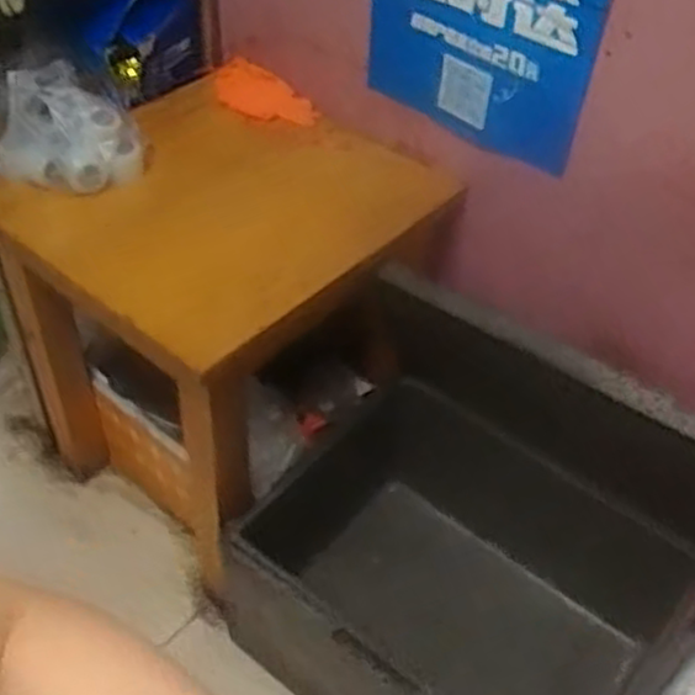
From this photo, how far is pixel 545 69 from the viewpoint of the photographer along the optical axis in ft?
4.34

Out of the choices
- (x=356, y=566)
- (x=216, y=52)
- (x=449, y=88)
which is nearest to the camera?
(x=449, y=88)

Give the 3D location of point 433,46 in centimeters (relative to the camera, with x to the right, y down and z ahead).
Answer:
(13.7, -48.2, 140.2)

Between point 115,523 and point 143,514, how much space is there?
0.07 metres

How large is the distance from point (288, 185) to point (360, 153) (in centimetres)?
13.7

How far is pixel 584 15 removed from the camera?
1204 millimetres

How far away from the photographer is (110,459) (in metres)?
1.80

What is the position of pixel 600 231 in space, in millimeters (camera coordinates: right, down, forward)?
(397, -183, 1377)

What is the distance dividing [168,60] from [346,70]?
13.39 inches

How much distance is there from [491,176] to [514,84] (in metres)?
0.15

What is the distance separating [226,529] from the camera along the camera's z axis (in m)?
1.43

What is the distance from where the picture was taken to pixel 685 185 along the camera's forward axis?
126.8 centimetres

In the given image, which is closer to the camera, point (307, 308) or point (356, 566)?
point (307, 308)

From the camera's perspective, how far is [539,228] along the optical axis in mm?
1432

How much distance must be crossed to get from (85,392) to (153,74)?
2.101 feet

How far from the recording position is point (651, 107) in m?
1.25

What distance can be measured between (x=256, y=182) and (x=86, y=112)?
0.32m

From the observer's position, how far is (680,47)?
3.838 feet

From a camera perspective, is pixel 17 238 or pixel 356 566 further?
pixel 356 566

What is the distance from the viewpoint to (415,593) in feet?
5.88

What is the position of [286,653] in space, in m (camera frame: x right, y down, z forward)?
(-0.096, 0.483, 1.389)

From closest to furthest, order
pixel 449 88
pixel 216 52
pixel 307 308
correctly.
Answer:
pixel 307 308 → pixel 449 88 → pixel 216 52
